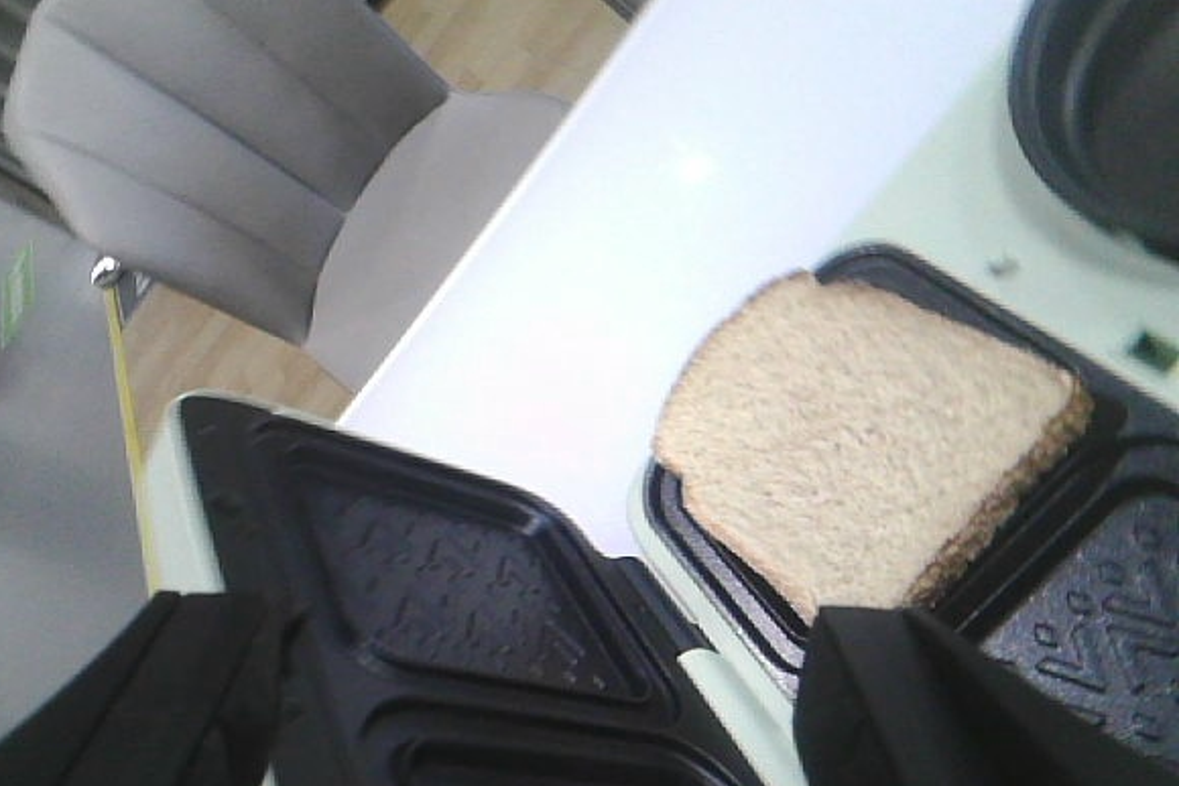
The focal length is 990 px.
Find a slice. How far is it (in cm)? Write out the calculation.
Location: (850, 433)
Edges: (743, 558), (952, 321)
Size in the image = √((952 - 743)² + (558 - 321)²) = 316 px
Actual size ≈ 10.1 cm
Depth = focal length × actual size / size in the image = 990 × 10.1 / 316 = 31.6 cm
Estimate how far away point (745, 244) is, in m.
0.50
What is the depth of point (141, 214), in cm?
131.7
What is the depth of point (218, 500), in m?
0.26
